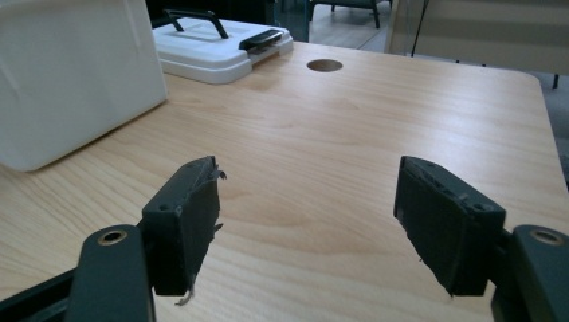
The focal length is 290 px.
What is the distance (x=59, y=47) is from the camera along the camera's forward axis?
0.217 metres

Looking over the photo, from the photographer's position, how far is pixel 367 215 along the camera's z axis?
19.1 cm

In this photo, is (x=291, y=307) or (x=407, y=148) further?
(x=407, y=148)

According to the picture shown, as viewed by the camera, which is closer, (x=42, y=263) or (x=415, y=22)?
(x=42, y=263)

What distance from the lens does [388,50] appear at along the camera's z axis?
1.380 metres

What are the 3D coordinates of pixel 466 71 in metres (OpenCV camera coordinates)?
(0.236, -0.115, 0.375)

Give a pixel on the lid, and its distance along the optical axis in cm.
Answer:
(215, 46), 39.3 cm

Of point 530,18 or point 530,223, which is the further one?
point 530,18

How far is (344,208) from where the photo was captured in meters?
0.197

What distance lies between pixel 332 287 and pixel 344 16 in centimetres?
317.7

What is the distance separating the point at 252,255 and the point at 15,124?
0.198 m

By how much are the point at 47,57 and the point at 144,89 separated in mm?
86

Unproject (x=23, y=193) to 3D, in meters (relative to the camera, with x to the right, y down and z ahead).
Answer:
(-0.195, 0.025, 0.217)

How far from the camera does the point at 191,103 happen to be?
323 mm

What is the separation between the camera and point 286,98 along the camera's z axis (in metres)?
0.327

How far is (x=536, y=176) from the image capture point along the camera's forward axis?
21.6 centimetres

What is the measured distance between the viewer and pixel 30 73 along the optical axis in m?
0.206

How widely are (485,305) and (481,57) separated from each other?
1297 millimetres
